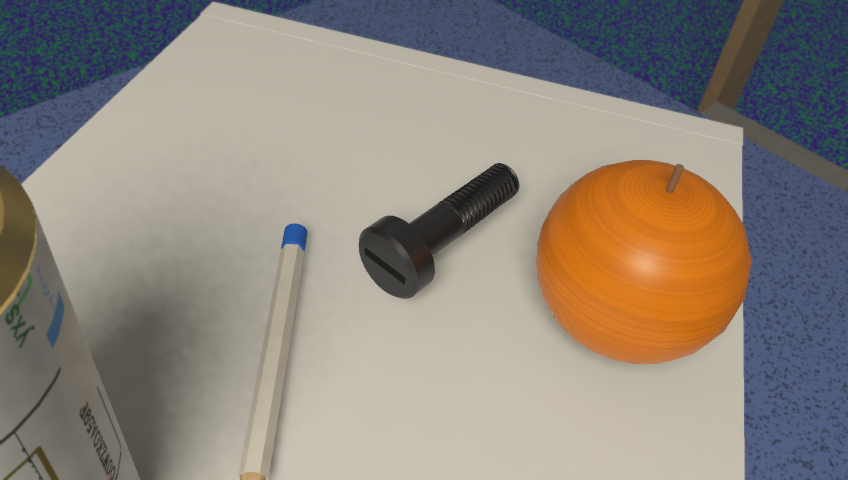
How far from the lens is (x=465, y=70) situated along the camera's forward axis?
0.396 m

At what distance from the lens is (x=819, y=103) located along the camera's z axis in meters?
2.402

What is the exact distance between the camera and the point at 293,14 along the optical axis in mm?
1036

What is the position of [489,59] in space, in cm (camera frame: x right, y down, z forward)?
(8.7, -24.0, 99.9)

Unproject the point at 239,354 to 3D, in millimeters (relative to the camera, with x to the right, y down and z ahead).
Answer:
(-64, 40, 260)

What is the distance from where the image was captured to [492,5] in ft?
3.617

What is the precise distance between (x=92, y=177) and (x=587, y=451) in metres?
0.226

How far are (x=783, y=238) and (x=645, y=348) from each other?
0.644 meters

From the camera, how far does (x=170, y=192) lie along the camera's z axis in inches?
12.32

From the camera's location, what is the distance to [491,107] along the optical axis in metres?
0.375

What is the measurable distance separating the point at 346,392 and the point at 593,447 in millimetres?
84

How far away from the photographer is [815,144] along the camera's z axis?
224.2 cm

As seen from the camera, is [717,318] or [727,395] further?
[727,395]

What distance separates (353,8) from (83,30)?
162.0cm

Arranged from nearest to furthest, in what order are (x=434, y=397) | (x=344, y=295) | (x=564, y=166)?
(x=434, y=397), (x=344, y=295), (x=564, y=166)

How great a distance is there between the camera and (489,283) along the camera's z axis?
0.293m

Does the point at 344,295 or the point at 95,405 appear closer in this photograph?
the point at 95,405

